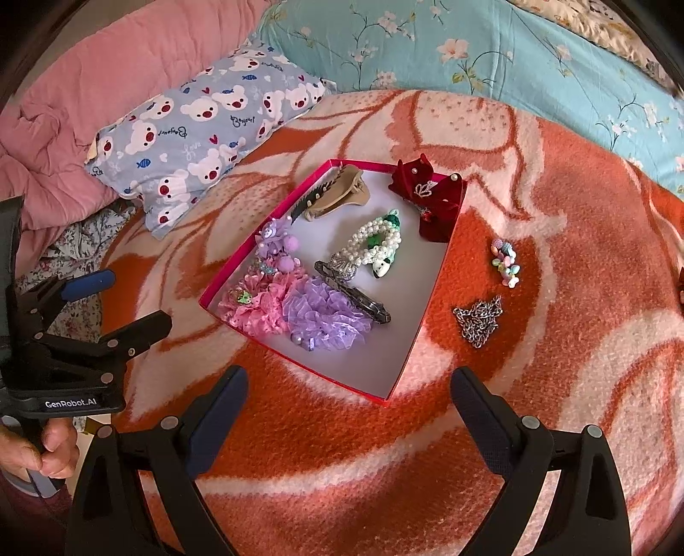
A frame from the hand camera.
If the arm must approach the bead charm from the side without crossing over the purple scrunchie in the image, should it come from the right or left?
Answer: right
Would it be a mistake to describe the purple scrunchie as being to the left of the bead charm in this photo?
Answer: no
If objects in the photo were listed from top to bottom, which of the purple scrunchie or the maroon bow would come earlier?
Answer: the maroon bow
